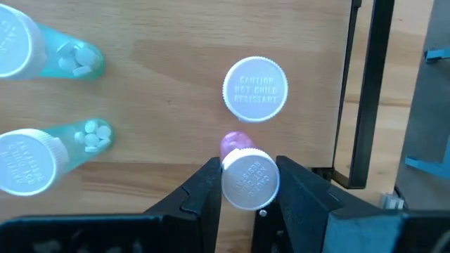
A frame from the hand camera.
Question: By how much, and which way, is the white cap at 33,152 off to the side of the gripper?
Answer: Left 8.8 cm

